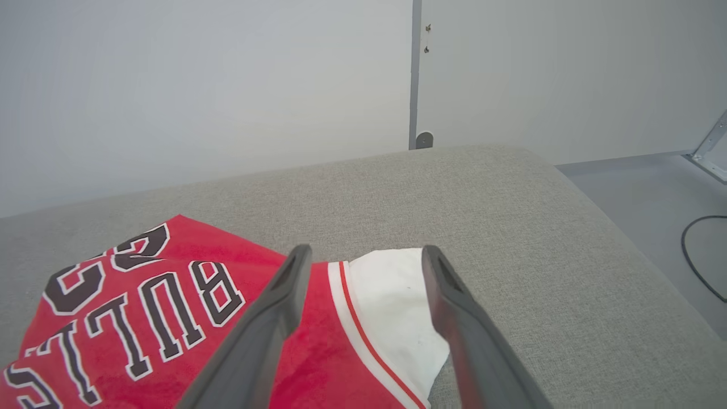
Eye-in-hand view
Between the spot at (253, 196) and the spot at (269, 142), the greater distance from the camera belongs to the spot at (269, 142).
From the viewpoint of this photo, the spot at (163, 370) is 18 cm away.
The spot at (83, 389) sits 17 cm from the camera.
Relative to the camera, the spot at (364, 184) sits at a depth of 38 cm.
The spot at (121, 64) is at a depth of 45 cm.
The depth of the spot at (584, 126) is 72 cm.
